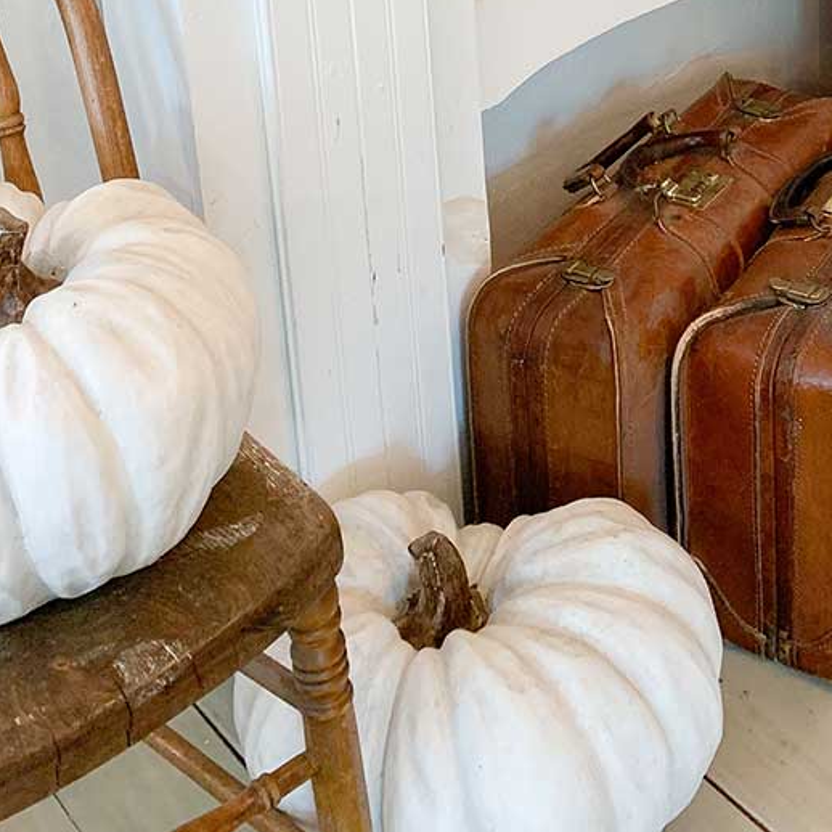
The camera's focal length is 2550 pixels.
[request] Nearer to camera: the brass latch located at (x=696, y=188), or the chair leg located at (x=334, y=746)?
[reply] the chair leg
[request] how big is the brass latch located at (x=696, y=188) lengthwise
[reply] 0.2 feet
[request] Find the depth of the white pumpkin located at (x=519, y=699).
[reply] 6.0 feet
